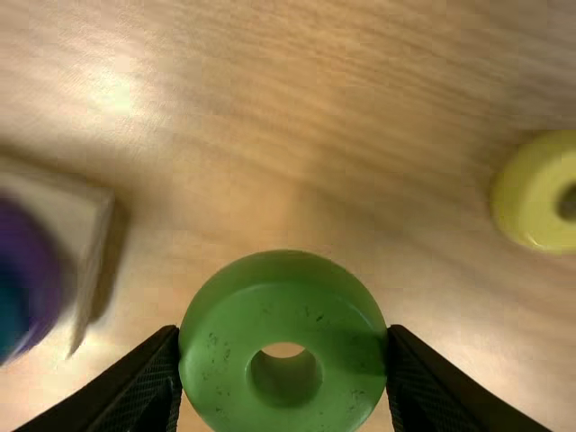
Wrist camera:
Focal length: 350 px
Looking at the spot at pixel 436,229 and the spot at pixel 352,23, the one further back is the spot at pixel 436,229.
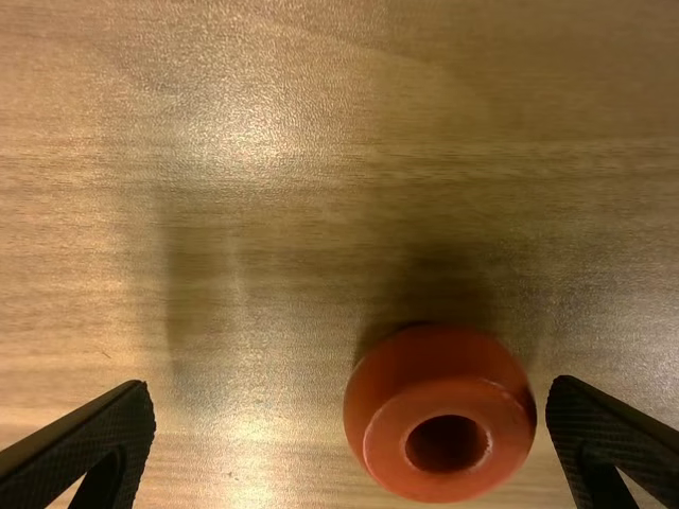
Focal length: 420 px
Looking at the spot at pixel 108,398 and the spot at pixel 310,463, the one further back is the spot at pixel 310,463.
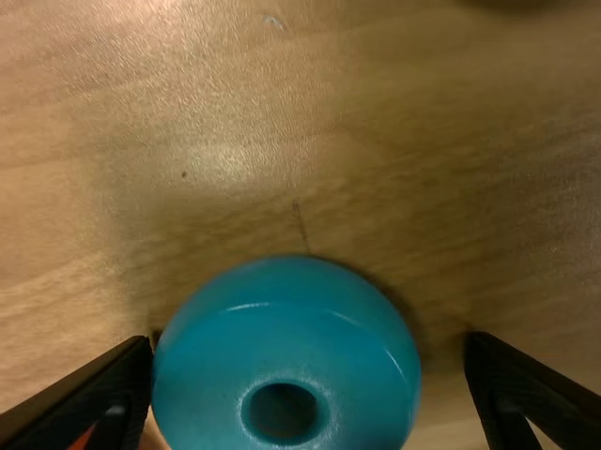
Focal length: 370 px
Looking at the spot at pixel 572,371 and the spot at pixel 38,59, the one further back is the spot at pixel 572,371.
